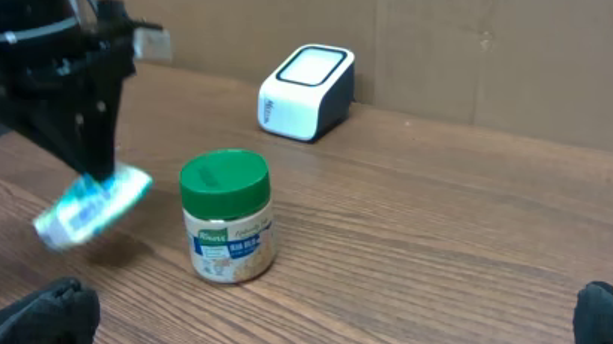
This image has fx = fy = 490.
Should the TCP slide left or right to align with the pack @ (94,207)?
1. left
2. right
1
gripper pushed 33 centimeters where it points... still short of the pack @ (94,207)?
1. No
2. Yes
1
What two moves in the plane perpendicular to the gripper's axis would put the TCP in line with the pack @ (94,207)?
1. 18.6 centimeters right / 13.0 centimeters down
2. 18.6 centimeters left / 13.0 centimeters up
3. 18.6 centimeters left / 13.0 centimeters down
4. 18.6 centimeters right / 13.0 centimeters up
3
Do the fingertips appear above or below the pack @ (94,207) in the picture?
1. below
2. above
1
